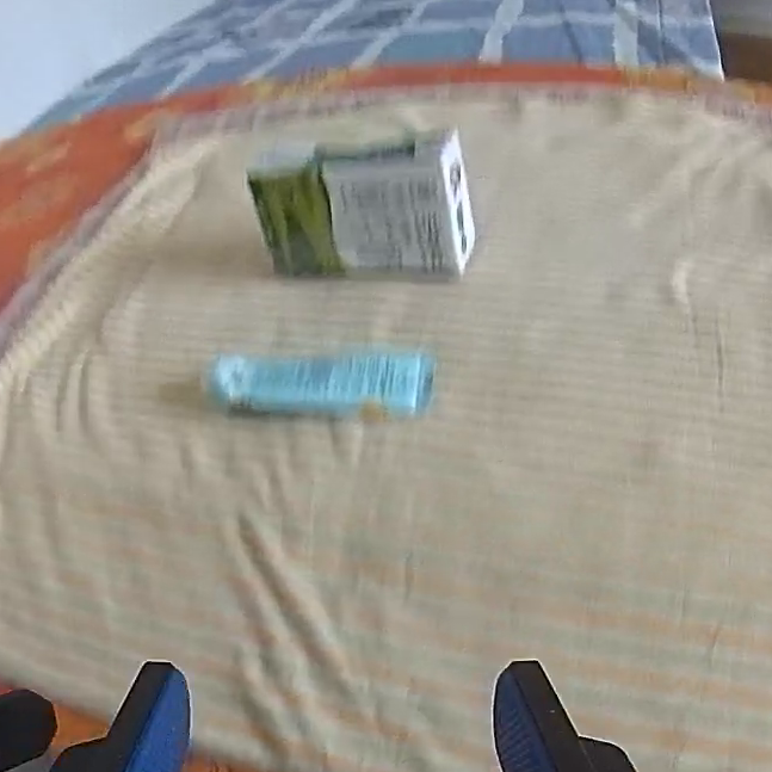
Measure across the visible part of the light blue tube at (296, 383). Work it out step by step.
True size ≈ 10.4 cm
Edge pixels: (205, 385), (433, 381)
Size in pixels = √((433 − 205)² + (385 − 381)²) = 228 px
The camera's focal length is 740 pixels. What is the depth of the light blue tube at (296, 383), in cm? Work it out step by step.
Distance = focal length × true size ÷ size in pixels = 740 × 10.4 ÷ 228 = 33.8 cm
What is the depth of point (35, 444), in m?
0.36
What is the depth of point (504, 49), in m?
0.68
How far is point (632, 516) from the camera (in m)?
0.26
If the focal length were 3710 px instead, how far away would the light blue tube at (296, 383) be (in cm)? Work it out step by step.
Distance = focal length × true size ÷ size in pixels = 3710 × 10.4 ÷ 228 = 169.2 cm
